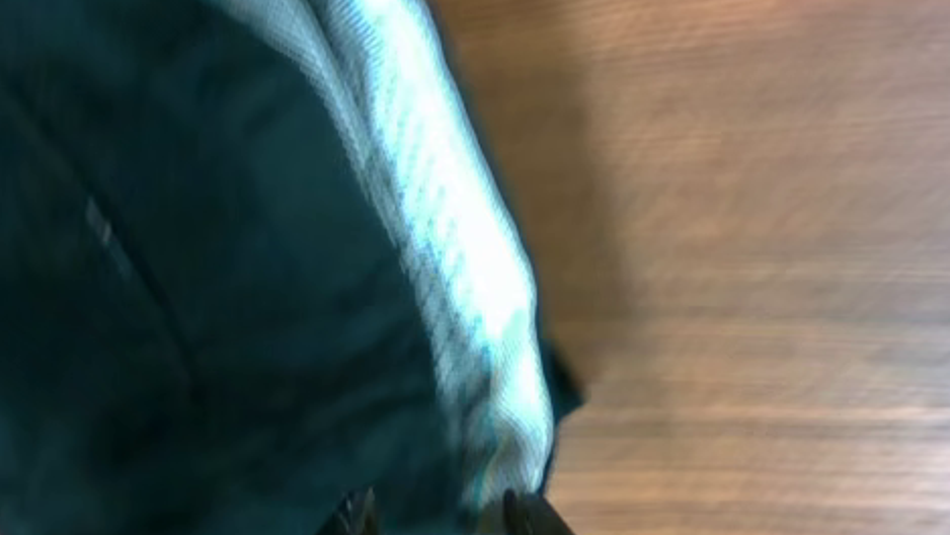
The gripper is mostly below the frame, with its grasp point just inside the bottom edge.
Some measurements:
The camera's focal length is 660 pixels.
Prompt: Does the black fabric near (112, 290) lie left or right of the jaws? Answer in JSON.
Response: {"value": "left"}

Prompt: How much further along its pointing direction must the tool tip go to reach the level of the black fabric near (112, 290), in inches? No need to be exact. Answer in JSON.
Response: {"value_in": 6}

